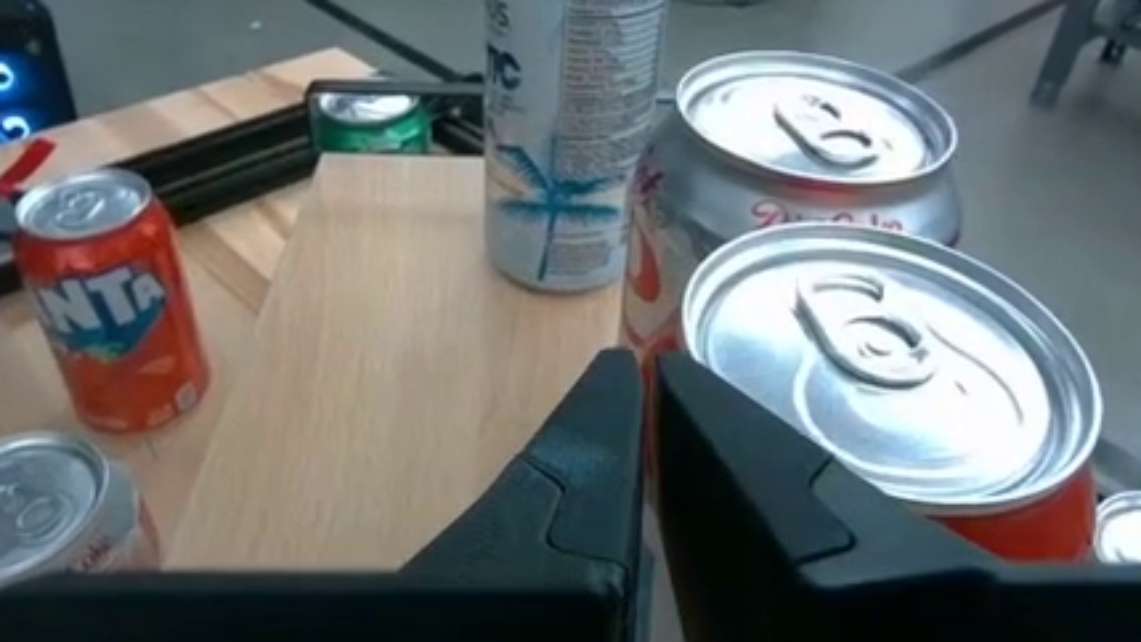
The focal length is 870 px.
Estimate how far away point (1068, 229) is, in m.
2.17
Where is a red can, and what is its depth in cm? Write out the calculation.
Position in the image: (879, 388)
Opposite edges: (726, 245), (1089, 475)
Size in the image = sqrt((1089 - 726)**2 + (475 - 245)**2) = 430 px
Real size ~ 5.9 cm
Distance from the camera = focal length * real size / size in the image = 870 * 5.9 / 430 = 11.9 cm
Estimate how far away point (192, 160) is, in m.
0.61
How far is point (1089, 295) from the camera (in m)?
1.95
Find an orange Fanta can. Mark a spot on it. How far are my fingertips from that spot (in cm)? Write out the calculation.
Where the fingertips would meet: pixel (665, 392), depth ~ 10.9 cm
Orange Fanta can: pixel (112, 295), depth ~ 37.5 cm
Forward = object depth - fingertip depth = 37.5 - 10.9 = 26.6 cm
Right of the fingertips ~ -21.5 cm
Down from the fingertips ~ 0.4 cm
Total distance = sqrt(forward**2 + right**2 + down**2) = sqrt(26.6**2 + (-21.5)**2 + 0.4**2) = 34.2 cm
